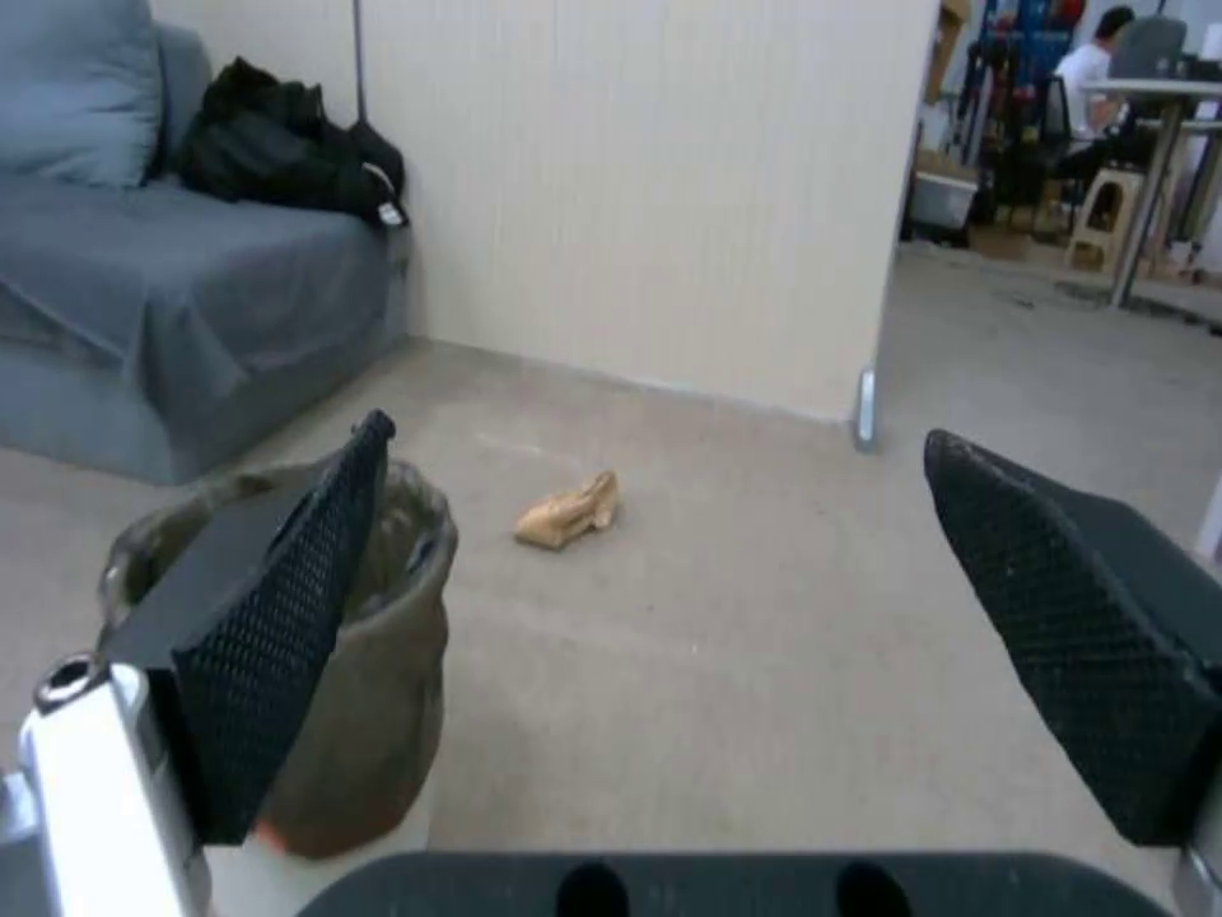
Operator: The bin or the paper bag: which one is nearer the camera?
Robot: bin
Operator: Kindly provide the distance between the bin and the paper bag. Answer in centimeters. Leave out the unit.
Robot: 58
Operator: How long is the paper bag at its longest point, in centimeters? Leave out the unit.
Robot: 19
